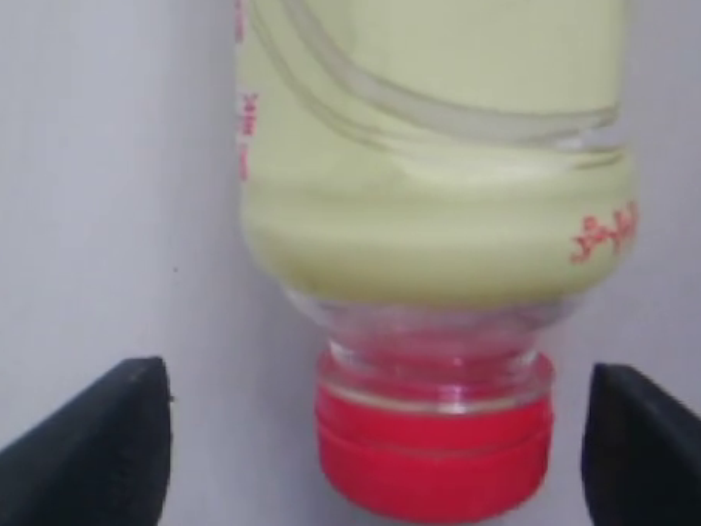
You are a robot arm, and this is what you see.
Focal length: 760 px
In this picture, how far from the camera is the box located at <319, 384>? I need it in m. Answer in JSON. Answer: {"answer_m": null}
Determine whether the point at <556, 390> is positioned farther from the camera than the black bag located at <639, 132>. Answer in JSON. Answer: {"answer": null}
